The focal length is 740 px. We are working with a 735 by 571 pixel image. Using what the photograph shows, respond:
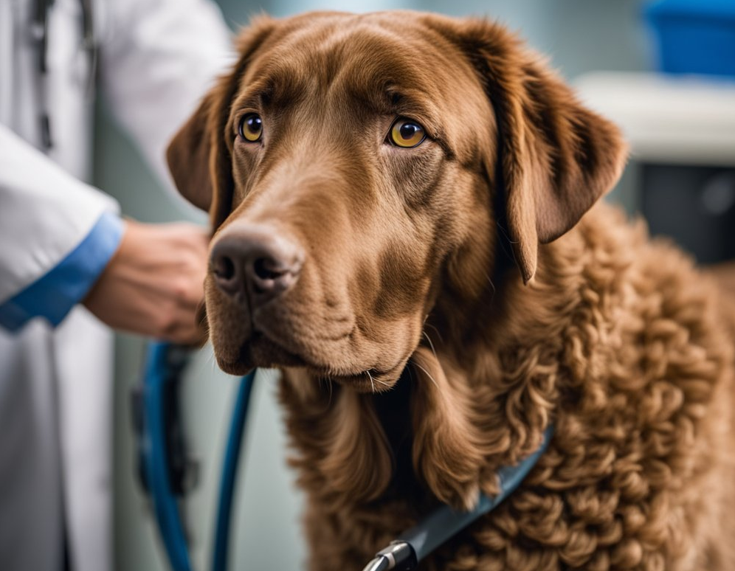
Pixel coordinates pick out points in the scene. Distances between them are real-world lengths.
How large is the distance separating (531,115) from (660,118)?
4.18ft

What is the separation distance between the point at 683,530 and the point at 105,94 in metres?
1.47

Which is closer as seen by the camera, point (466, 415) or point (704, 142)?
point (466, 415)

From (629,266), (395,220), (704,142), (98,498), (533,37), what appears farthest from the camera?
(533,37)

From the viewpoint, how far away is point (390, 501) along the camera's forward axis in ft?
3.73

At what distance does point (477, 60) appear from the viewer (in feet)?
3.58

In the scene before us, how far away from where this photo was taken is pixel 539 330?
1.11m

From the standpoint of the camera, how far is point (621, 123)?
2.19 metres

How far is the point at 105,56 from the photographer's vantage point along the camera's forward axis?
5.26ft

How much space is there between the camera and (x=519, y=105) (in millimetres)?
1072

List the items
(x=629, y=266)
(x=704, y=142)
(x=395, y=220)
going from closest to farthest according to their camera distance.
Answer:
(x=395, y=220) < (x=629, y=266) < (x=704, y=142)

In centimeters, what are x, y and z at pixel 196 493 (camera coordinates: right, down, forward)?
(-53, 65, 229)

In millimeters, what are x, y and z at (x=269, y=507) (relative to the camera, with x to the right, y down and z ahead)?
(-333, 755, 2499)

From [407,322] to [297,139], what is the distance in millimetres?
294

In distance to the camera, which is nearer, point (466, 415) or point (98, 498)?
point (466, 415)

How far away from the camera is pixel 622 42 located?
3.19 m

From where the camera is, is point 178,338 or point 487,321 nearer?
point 487,321

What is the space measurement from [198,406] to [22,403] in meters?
0.87

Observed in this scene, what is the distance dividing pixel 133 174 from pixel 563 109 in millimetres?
1525

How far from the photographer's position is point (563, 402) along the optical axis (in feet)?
3.63

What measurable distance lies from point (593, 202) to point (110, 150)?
162cm

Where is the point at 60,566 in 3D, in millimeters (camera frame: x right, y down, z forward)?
(-658, 601, 1577)

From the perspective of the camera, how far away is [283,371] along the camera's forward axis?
1194mm
